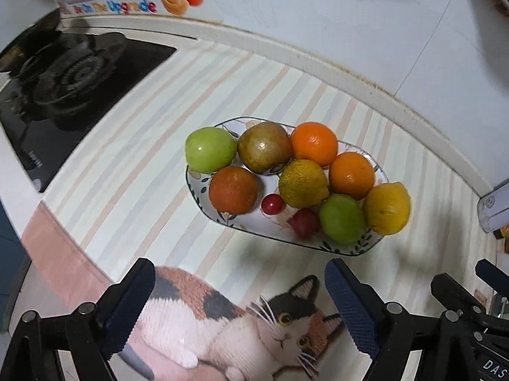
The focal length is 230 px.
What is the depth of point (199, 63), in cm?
40.0
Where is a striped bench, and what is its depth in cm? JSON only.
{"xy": [147, 173], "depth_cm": 31.1}
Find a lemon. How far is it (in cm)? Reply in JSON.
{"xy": [385, 208], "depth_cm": 21.6}
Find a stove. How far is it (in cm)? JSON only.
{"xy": [60, 91], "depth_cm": 35.2}
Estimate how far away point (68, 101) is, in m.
0.357
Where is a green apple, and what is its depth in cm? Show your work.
Location: (211, 149)
Edges: (184, 150), (237, 150)
Apparent size = 237 − 184 = 53 px
Physical size ≈ 6.0 cm
Depth = focal length × physical size / apparent size = 230 × 6.0 / 53 = 26.0 cm
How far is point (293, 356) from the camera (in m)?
0.224
